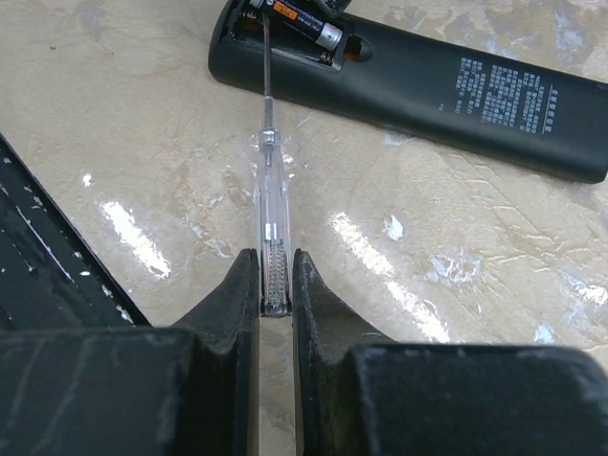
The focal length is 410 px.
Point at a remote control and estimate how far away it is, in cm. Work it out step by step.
Location: (441, 81)
Edges: (401, 132), (428, 38)
Size in the image = √((428 − 401)² + (132 − 38)²) = 98 px
Actual size ≈ 4.4 cm
Distance = focal length × actual size ÷ size in the image = 410 × 4.4 ÷ 98 = 18.4 cm
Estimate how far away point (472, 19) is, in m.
0.20
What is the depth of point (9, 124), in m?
0.20
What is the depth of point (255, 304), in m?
0.10
